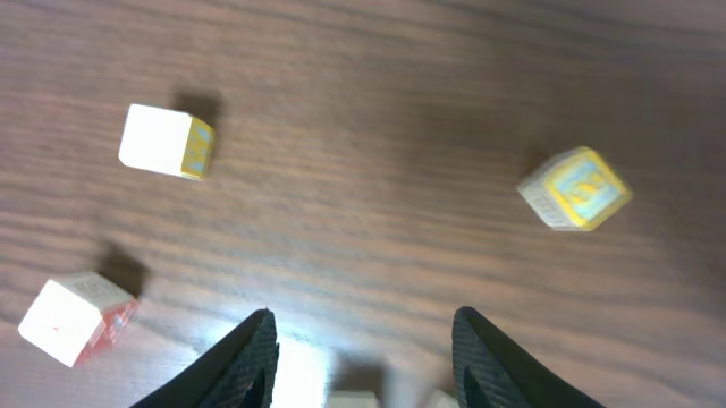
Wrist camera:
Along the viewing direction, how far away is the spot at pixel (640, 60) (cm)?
21.2 cm
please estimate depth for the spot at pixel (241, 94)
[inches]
8.4 in
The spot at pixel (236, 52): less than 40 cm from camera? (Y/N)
Y
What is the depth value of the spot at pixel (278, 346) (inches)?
8.0 in
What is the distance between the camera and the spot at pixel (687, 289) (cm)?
20.2 cm
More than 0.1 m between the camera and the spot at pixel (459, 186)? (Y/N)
Y
